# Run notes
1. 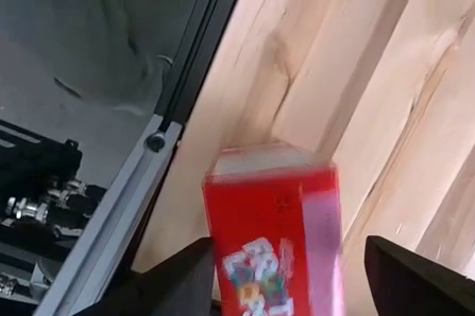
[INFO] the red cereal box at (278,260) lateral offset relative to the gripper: Left by 5 mm
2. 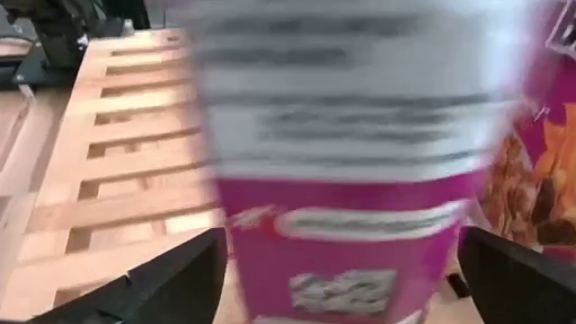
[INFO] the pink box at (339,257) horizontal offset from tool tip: Left by 5 mm
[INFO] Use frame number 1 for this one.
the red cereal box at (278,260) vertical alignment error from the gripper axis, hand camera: Down by 4 mm
